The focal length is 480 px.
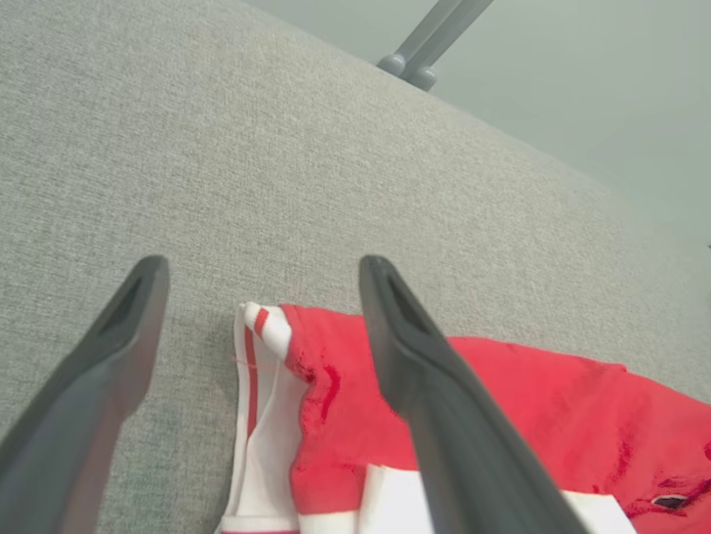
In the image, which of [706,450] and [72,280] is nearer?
[72,280]

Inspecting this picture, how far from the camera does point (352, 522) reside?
16.3cm

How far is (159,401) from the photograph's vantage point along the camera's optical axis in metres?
0.167

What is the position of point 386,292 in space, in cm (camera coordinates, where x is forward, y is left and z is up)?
(9.7, -0.6, -0.5)

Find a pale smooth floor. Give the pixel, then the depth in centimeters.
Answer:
[649, 54], 80.9 centimeters

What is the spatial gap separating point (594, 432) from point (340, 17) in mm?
603

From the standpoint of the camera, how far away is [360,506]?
0.167 m

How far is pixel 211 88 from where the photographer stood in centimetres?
25.7

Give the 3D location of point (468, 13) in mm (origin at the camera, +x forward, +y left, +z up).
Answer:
(699, -157, 357)

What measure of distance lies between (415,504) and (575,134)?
0.903 meters

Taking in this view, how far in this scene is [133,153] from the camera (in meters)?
0.204

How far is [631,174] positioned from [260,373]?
3.470ft

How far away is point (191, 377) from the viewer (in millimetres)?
177

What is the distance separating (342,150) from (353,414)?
179 mm

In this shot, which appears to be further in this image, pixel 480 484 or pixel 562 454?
pixel 562 454

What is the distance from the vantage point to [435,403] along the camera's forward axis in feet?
0.257

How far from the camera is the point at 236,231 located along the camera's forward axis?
0.723ft

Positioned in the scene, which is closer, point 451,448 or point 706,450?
point 451,448
